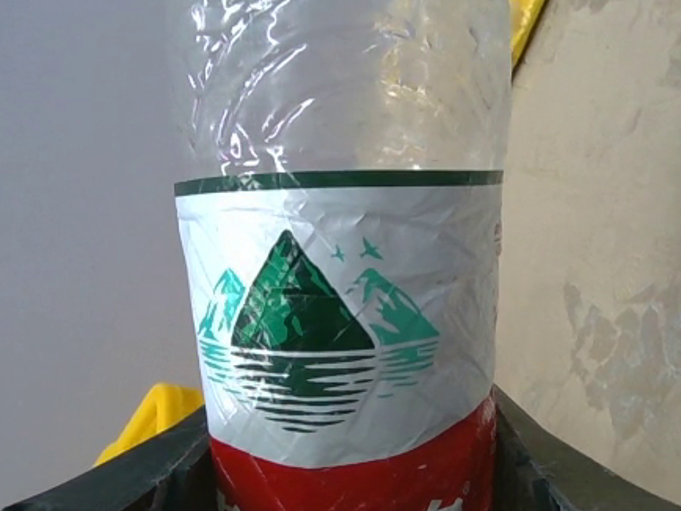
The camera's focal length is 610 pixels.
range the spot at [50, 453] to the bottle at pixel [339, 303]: 64.4 centimetres.
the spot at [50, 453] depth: 62.6 centimetres.
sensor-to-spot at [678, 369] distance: 33.3 centimetres.
